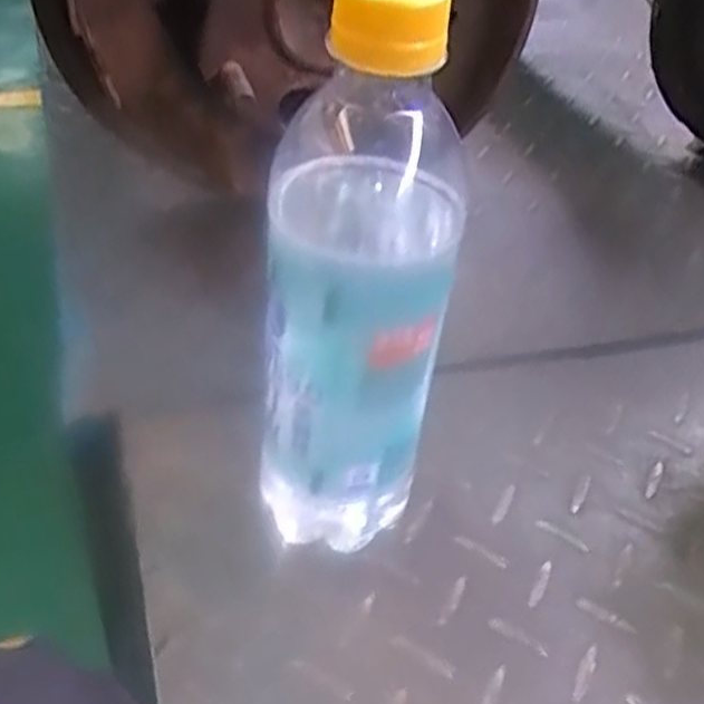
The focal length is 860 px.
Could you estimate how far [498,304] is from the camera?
473mm

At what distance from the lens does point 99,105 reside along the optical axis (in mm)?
482

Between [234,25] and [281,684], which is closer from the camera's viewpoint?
[281,684]

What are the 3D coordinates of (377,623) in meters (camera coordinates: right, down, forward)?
(0.010, 0.102, 0.319)

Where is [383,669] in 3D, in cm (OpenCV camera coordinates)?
(1.1, 11.4, 30.4)

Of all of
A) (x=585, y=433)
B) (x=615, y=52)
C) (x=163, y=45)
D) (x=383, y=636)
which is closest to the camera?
(x=383, y=636)

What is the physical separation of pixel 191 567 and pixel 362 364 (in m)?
0.118

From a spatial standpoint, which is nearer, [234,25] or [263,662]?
[263,662]

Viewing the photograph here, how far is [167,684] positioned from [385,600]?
3.35 inches

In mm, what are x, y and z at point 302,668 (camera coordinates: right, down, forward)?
(-17, 113, 301)

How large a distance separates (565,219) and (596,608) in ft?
1.030

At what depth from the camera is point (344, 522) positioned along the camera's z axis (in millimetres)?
339

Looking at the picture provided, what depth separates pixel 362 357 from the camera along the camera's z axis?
268 millimetres

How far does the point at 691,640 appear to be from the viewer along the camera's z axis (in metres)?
0.326

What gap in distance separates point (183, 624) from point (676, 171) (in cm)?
51.1

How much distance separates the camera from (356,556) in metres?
0.337

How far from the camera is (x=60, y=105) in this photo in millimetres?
632

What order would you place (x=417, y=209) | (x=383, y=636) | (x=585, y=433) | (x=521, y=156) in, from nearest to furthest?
(x=417, y=209)
(x=383, y=636)
(x=585, y=433)
(x=521, y=156)

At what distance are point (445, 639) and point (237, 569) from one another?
84 mm

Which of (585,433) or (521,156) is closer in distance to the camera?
(585,433)

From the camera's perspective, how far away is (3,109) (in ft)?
6.841

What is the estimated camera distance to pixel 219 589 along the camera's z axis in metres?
0.323
